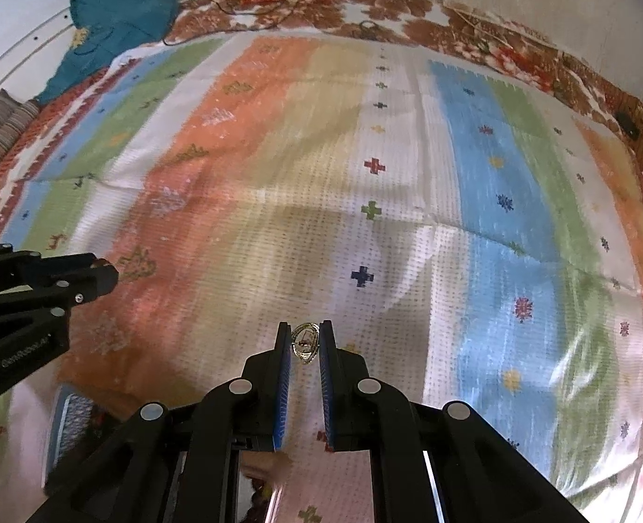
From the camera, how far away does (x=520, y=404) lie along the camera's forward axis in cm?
16.3

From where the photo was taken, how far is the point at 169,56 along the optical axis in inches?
16.50

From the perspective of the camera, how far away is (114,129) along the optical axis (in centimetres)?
30.6

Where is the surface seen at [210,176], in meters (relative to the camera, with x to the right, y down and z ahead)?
(-0.106, -0.083, 0.257)

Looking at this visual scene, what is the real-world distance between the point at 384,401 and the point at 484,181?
0.27 metres

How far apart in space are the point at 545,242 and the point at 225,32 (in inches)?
26.95

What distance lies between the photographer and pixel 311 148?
26.9 centimetres

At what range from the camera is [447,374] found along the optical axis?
0.17 m

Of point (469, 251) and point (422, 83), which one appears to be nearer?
point (469, 251)

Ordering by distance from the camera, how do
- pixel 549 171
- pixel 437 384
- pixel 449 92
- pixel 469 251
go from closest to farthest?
pixel 437 384 < pixel 469 251 < pixel 549 171 < pixel 449 92

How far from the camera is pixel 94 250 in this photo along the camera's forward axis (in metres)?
0.22

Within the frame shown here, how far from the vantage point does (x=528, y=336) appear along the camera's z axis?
18.6cm

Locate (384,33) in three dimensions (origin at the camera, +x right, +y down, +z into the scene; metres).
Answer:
(0.137, -0.471, 0.447)

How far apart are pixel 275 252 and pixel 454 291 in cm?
14.1

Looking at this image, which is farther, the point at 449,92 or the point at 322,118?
the point at 449,92

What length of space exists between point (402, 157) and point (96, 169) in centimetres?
35.9

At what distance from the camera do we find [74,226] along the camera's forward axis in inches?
8.98

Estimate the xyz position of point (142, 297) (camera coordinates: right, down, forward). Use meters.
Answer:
(-0.146, 0.029, 0.202)

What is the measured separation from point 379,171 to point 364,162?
0.67 inches

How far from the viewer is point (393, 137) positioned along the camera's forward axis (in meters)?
0.28

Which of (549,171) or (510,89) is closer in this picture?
(549,171)

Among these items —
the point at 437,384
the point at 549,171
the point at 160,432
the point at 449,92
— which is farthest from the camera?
the point at 449,92

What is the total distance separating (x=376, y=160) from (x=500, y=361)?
20.8cm
